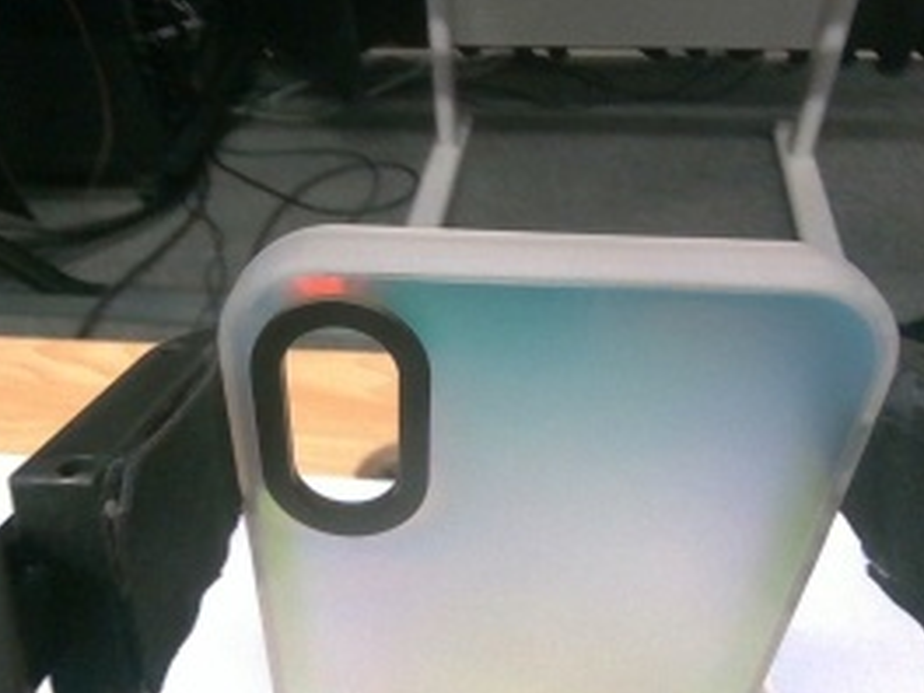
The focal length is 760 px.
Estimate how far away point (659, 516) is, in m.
0.084
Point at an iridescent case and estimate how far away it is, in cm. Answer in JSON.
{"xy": [537, 603], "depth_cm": 9.1}
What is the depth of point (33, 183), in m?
1.494
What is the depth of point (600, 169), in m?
1.682
